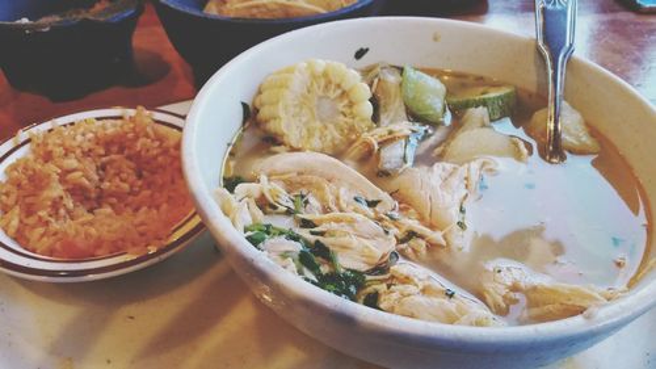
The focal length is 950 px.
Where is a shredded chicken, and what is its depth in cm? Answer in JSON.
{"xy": [537, 293], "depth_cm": 36.1}
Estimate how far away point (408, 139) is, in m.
0.44
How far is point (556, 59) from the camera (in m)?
0.44
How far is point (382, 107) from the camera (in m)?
0.46
